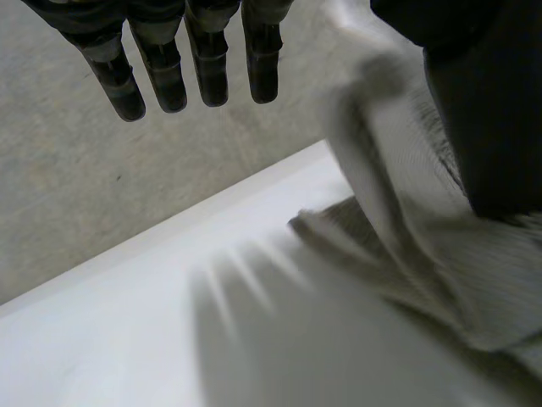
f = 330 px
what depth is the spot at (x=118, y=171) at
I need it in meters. 0.554
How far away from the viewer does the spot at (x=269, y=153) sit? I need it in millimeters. 627
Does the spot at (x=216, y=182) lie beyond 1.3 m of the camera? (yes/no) no
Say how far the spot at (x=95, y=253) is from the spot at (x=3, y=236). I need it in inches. 5.2
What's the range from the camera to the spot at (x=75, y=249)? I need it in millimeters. 552
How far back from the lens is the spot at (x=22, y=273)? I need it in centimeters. 53.3
